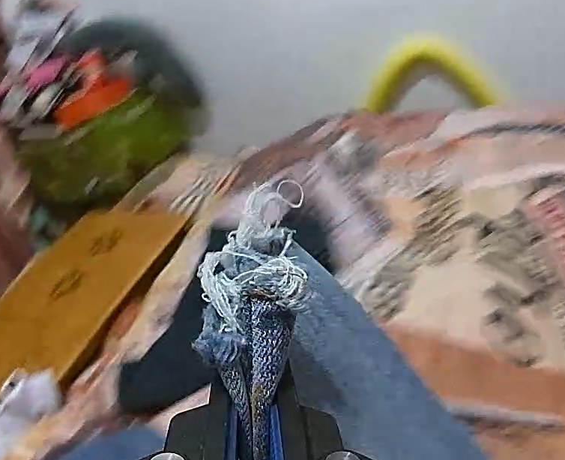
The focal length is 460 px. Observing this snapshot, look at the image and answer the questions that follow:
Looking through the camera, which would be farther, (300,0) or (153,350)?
(300,0)

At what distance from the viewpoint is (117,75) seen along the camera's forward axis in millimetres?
1568

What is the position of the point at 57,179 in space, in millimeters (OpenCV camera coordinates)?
(-900, -214, 1706)

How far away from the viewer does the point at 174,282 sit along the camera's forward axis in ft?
2.248

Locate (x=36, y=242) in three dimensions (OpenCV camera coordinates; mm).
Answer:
(-990, 37, 1686)

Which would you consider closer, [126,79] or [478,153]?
[478,153]

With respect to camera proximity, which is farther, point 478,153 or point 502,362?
point 478,153

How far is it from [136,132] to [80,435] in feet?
4.380

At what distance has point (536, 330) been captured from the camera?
1.264ft

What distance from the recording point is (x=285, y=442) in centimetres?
8.3

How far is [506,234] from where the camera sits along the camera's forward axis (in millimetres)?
548

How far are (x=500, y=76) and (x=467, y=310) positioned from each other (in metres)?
1.198

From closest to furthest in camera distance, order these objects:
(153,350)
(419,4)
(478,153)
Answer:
(153,350) < (478,153) < (419,4)

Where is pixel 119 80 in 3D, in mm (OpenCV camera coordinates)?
(-590, -560, 1578)

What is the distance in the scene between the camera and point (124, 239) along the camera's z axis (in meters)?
0.913

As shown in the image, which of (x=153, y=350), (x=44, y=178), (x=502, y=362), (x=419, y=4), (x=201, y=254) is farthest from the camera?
(x=44, y=178)

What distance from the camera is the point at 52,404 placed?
58.6 centimetres

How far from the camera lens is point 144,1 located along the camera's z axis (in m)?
1.596

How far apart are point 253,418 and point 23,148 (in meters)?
1.942

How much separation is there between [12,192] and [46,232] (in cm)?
22.6

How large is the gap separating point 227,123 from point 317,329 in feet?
5.695

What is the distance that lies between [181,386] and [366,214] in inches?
15.05

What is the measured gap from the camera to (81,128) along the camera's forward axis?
1.502 metres
